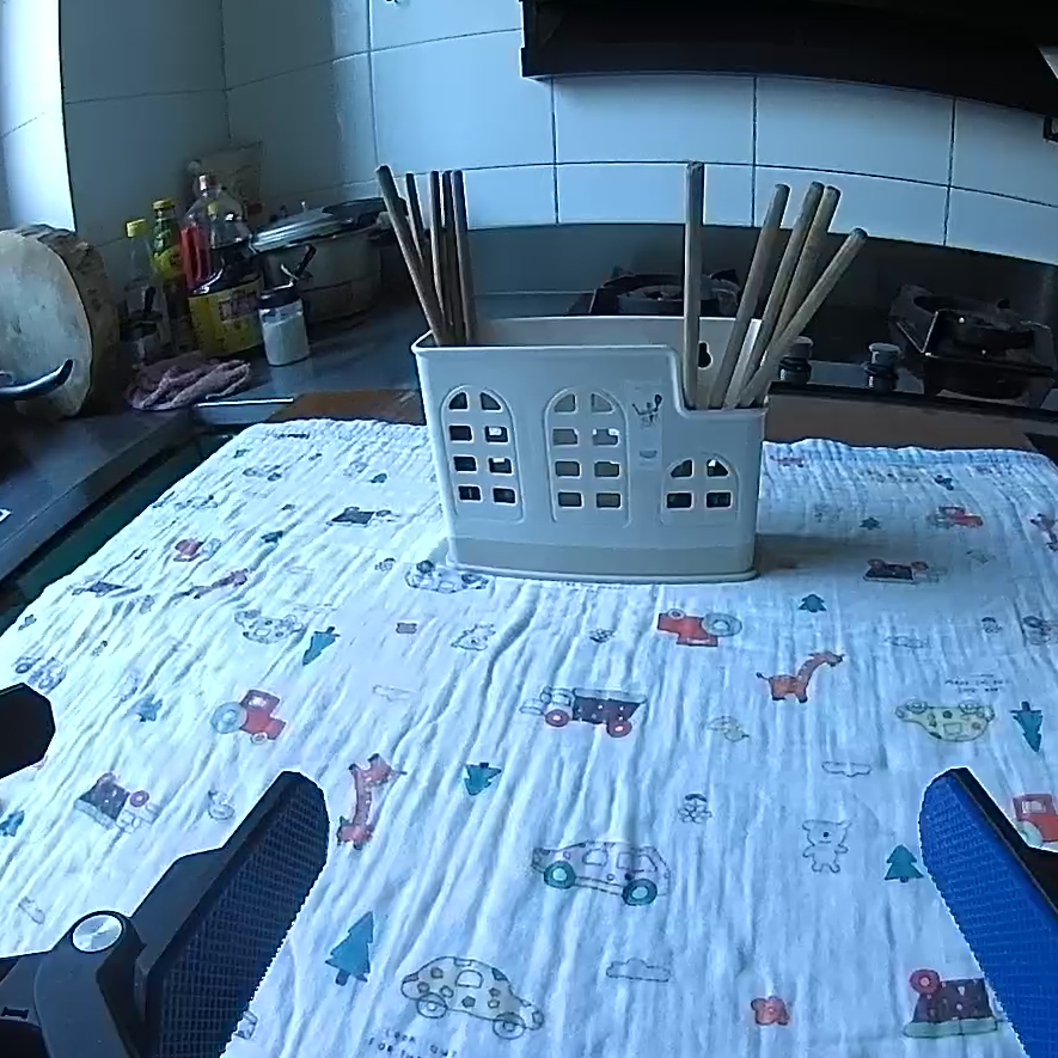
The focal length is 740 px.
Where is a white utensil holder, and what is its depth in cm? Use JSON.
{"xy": [576, 468], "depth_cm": 40.2}
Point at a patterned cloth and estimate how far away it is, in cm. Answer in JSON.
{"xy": [623, 1007], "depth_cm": 21.8}
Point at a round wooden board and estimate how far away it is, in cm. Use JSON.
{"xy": [38, 300], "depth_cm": 71.0}
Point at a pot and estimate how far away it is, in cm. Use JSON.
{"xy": [337, 279], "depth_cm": 104.4}
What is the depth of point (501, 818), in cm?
28.9
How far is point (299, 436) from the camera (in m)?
0.654
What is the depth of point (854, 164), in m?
1.011
